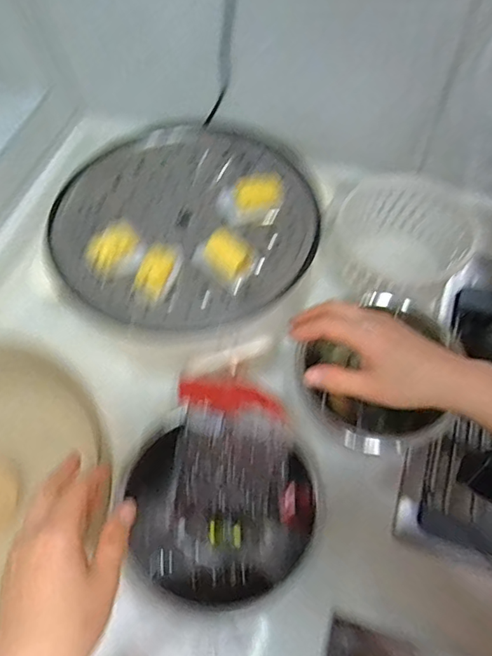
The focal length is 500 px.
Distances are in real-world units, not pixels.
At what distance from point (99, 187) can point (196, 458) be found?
0.38 m

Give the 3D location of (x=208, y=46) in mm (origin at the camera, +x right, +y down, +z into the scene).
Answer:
(-51, -386, 683)

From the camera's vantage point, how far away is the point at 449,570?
22.40 inches

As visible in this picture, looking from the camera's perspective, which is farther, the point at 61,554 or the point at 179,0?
the point at 179,0

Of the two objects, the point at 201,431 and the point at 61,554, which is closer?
the point at 61,554

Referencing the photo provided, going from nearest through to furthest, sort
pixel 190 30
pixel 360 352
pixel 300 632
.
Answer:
pixel 360 352 → pixel 300 632 → pixel 190 30

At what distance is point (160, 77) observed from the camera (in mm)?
765

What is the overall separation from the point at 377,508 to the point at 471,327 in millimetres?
306

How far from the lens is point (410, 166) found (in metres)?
0.73

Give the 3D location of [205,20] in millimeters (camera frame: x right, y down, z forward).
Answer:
(-54, -404, 655)

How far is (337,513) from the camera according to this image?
59.0 centimetres

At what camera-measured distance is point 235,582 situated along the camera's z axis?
0.54 meters

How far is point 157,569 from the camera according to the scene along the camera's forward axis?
0.53m

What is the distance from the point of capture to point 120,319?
58.0 cm

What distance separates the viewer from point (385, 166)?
755mm

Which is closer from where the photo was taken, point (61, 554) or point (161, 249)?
point (61, 554)

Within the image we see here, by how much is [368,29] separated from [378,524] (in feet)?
2.01

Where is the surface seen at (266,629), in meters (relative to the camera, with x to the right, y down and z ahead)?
(0.022, 0.323, 0.533)

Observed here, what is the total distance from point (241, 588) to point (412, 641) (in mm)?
194

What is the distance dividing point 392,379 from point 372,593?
309 mm

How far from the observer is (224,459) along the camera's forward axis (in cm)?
56.0

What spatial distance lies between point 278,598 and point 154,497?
17.9 centimetres

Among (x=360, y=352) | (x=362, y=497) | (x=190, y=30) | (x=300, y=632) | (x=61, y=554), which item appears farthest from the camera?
(x=190, y=30)
